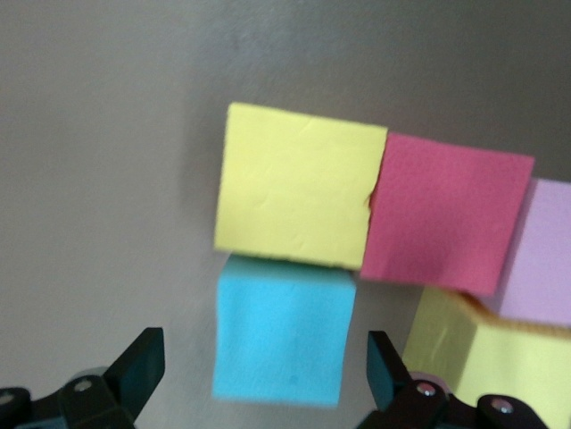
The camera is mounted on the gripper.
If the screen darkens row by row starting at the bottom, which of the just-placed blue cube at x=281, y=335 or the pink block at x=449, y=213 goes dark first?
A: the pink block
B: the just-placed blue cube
B: the just-placed blue cube
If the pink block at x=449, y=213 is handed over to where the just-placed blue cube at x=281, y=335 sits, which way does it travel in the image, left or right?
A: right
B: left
B: left
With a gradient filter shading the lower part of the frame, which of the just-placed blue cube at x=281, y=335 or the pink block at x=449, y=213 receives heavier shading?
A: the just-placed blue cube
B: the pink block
A: the just-placed blue cube
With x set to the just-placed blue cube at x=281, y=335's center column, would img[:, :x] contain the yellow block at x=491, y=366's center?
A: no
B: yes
A: no
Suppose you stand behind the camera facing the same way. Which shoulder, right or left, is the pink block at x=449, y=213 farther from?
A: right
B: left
B: left
